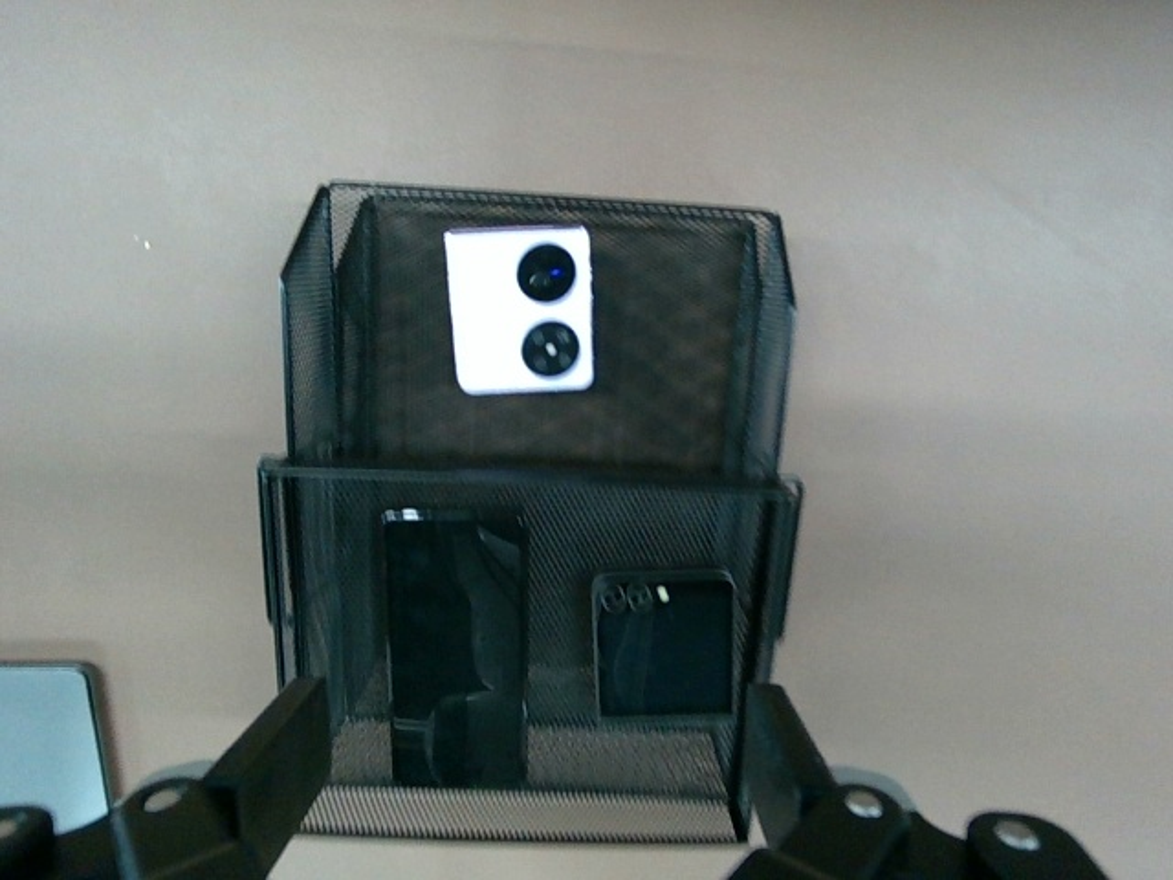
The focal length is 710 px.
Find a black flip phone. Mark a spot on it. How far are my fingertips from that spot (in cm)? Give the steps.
Where the fingertips would meet: pixel (544, 701), depth ~ 16.4 cm
Black flip phone: pixel (453, 560), depth ~ 35.5 cm
Forward = object depth - fingertip depth = 35.5 - 16.4 = 19.1 cm
Right of the fingertips ~ -5.8 cm
Down from the fingertips ~ -0.1 cm
Straight-line distance = sqrt(forward**2 + right**2 + down**2) = sqrt(19.1**2 + (-5.8)**2 + (-0.1)**2) = 20.0 cm
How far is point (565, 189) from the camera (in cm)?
44.1
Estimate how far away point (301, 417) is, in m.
0.35
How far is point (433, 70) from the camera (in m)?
0.42
